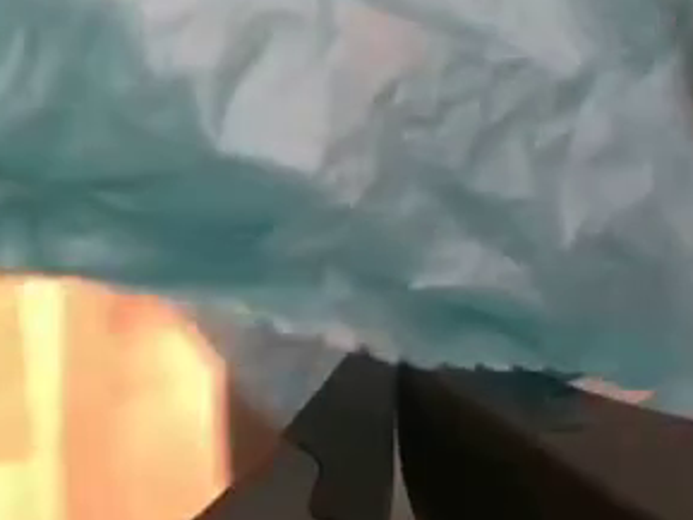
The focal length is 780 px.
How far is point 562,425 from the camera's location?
2.62 inches

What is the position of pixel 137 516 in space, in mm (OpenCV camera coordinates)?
(-111, 136, 411)

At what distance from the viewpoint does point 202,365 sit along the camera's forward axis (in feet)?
1.483

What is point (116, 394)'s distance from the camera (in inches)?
17.44

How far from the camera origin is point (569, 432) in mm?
65

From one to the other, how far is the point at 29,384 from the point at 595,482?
1.452 feet

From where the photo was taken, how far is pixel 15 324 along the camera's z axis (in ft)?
1.515

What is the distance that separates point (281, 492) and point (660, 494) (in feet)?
0.092

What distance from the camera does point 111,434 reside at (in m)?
0.432

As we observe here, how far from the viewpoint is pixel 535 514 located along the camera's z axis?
2.44 inches

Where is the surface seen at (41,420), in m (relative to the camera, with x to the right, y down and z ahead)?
(-0.173, 0.091, 0.434)

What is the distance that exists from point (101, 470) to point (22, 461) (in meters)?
0.045

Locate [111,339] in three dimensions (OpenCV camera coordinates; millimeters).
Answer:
(-141, 47, 459)

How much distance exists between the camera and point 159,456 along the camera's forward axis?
16.80 inches

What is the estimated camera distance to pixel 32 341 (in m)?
0.457

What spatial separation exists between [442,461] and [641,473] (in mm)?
28
